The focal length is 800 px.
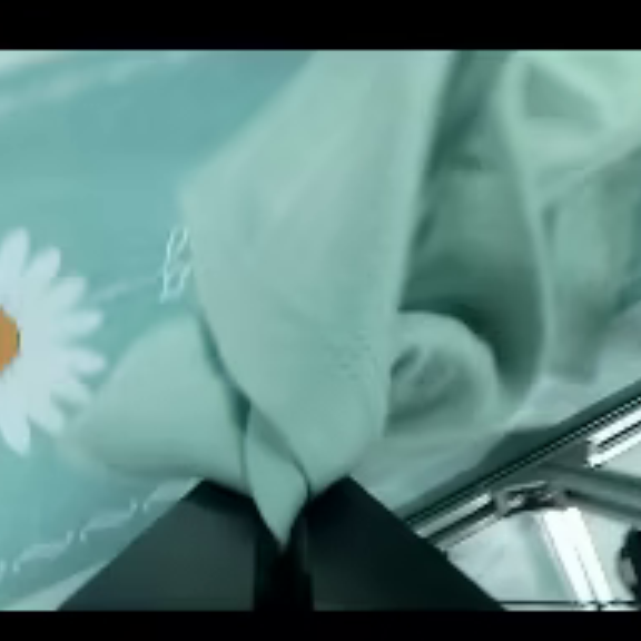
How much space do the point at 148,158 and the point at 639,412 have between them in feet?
1.11

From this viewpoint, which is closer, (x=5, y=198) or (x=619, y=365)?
(x=5, y=198)

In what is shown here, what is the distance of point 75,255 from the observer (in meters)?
0.41

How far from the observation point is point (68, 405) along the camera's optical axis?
401 mm

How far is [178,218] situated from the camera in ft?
1.42

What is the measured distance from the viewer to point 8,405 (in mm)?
393

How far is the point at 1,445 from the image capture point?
39.1 cm

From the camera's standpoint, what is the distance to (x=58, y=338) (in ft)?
1.32

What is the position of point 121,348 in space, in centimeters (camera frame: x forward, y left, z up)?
(41.5, 10.4, -1.5)

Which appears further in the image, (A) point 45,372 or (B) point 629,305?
(B) point 629,305

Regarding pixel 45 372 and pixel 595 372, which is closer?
pixel 45 372

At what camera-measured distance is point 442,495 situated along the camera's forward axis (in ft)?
1.53

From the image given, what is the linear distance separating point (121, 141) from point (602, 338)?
1.028 feet

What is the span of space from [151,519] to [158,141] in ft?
0.66

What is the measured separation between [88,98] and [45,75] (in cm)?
2.4

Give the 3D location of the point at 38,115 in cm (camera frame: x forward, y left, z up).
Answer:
(41.3, 14.6, 10.6)

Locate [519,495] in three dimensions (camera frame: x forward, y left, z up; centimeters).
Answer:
(46.4, -11.4, -10.1)

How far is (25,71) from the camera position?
0.41 metres

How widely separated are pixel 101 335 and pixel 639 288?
1.098ft

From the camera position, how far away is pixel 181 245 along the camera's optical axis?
43.0 centimetres

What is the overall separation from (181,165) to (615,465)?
0.32 m
